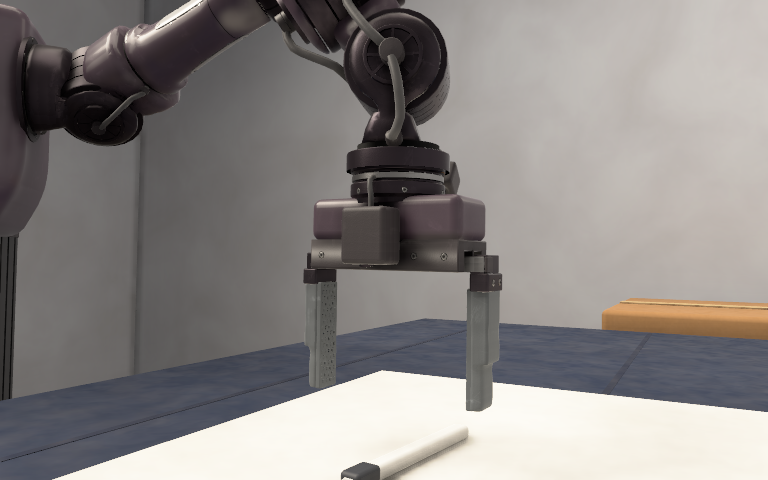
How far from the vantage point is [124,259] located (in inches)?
118.21

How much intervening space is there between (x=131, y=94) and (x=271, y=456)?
1.655 ft

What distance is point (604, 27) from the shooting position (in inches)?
82.33

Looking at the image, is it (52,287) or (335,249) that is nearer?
(335,249)

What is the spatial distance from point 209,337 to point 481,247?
2.622m

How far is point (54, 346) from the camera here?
105.41 inches

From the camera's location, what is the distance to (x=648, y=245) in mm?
2005

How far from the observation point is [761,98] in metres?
1.875

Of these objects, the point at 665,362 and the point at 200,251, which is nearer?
the point at 665,362

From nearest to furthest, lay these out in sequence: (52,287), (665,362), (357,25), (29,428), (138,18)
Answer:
(357,25)
(29,428)
(665,362)
(52,287)
(138,18)

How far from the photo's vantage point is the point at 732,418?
0.552 meters

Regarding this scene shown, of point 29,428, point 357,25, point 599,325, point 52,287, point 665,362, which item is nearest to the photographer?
point 357,25

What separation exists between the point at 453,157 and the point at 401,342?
1385 mm

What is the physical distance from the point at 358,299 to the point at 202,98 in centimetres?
124.9

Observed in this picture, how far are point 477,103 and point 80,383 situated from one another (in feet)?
6.977

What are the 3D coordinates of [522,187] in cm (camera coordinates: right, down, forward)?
(49.3, -18.7, 220.0)

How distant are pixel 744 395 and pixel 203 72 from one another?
273.8cm

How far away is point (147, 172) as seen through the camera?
3.057 m

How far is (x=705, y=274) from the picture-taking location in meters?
1.927

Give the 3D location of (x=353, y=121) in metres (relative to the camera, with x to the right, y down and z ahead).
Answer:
(-0.125, -0.485, 2.528)

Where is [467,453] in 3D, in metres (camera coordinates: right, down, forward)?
(0.059, 0.152, 0.439)

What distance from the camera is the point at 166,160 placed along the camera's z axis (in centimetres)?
300.1

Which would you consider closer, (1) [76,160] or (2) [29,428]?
(2) [29,428]
